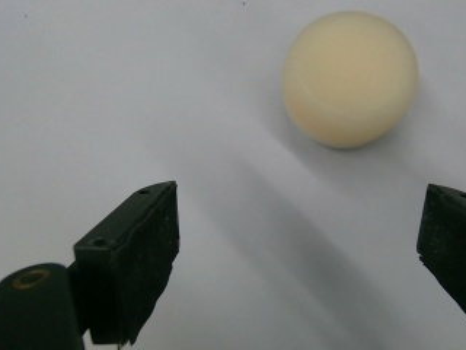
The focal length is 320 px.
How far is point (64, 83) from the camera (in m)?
0.187
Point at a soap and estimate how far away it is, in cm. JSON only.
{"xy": [351, 78], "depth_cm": 14.5}
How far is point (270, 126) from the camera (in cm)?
17.4
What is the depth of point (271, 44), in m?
0.187
